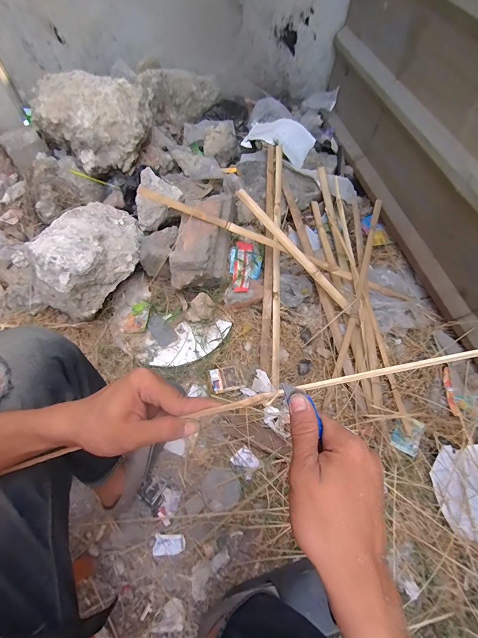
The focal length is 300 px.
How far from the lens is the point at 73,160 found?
1034mm

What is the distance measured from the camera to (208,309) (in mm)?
912

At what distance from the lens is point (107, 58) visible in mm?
1189

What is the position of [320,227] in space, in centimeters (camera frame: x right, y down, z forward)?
(29.2, -32.6, 107.7)

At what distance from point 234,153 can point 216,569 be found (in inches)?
51.94

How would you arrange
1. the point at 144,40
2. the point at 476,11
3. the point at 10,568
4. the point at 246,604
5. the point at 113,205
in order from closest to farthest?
1. the point at 10,568
2. the point at 246,604
3. the point at 476,11
4. the point at 113,205
5. the point at 144,40

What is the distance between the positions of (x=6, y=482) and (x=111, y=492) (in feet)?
1.111

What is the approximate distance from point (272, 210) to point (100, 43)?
2.950 feet

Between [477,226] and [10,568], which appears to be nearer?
[10,568]

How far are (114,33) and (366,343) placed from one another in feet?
4.627

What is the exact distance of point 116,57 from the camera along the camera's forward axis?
3.923 ft

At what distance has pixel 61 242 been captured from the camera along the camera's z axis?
793 mm

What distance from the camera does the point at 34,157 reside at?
113.2cm

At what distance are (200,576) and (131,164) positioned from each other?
3.890 ft

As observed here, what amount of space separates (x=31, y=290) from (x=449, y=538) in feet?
4.058

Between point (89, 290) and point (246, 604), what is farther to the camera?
point (89, 290)

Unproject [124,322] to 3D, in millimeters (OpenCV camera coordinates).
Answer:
(-351, 13, 924)

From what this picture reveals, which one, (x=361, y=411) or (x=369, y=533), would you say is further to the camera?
(x=361, y=411)

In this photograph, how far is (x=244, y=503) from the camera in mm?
700

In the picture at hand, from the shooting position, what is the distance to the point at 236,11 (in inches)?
44.52

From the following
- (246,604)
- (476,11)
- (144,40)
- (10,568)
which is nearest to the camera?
(10,568)

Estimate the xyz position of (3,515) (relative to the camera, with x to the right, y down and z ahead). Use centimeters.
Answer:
(-27.2, 22.8, 34.5)

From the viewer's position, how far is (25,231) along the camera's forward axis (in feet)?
3.348
